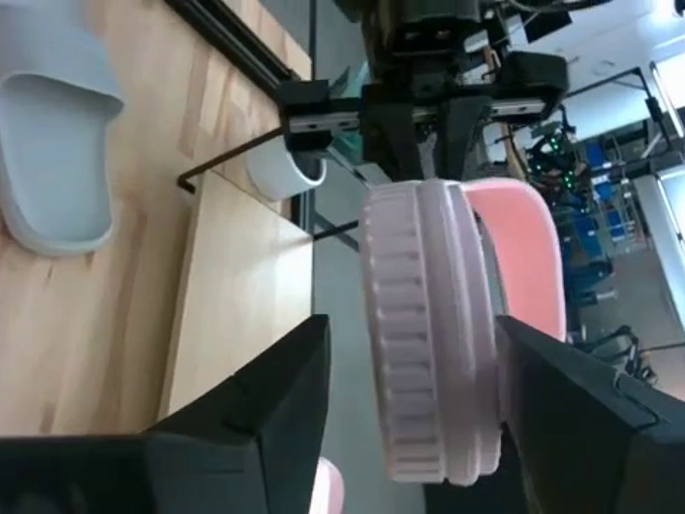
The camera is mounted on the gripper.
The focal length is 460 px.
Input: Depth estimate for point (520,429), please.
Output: ~9.1 cm
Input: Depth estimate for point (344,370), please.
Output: ~230.8 cm
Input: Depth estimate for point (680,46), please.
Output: ~413.3 cm
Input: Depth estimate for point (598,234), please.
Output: ~472.5 cm
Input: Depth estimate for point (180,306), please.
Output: ~46.3 cm
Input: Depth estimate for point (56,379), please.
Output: ~39.2 cm
